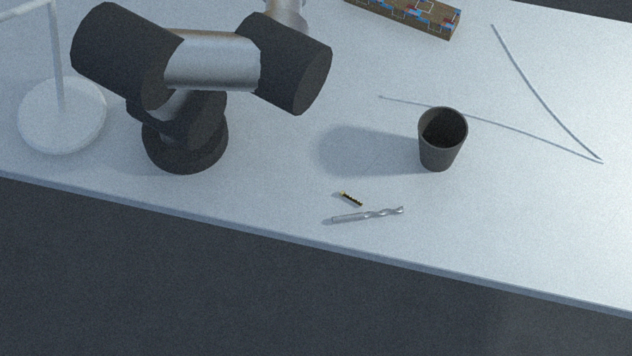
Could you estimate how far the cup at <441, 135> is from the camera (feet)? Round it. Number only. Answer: 5
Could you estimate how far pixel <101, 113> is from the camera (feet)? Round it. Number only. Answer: 5
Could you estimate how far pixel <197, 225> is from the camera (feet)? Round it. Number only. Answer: 7
